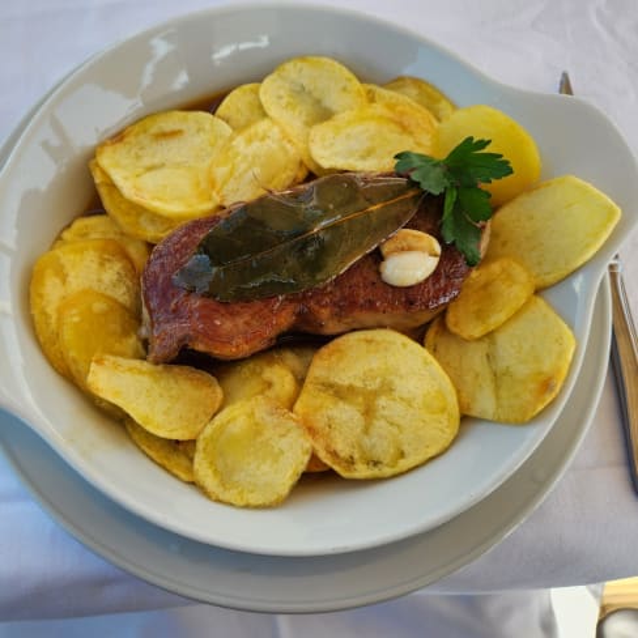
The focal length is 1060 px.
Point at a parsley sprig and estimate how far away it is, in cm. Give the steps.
Location: (459, 188)
Edges: (450, 152), (479, 260)
Size in pixels = √((479 − 450)² + (260 − 152)²) = 112 px
Actual size ≈ 4.6 cm
Depth = focal length × actual size / size in pixels = 1060 × 4.6 / 112 = 43.5 cm
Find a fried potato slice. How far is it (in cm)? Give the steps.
Location: (377, 404)
Edges: (302, 390), (458, 421)
Size in pixels = √((458 − 302)² + (421 − 390)²) = 159 px
Actual size ≈ 6.2 cm
Depth = focal length × actual size / size in pixels = 1060 × 6.2 / 159 = 41.3 cm
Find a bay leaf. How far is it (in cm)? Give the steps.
Location: (297, 235)
Edges: (177, 283), (420, 188)
Size in pixels = √((420 − 177)² + (283 − 188)²) = 261 px
Actual size ≈ 10.5 cm
Depth = focal length × actual size / size in pixels = 1060 × 10.5 / 261 = 42.6 cm
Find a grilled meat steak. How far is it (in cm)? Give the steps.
Location: (289, 310)
Edges: (148, 313), (462, 281)
Size in pixels = √((462 − 148)² + (313 − 281)²) = 316 px
Actual size ≈ 12.8 cm
Depth = focal length × actual size / size in pixels = 1060 × 12.8 / 316 = 42.9 cm
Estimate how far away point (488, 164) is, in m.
0.426
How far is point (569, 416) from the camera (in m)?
0.420
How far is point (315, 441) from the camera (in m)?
0.409
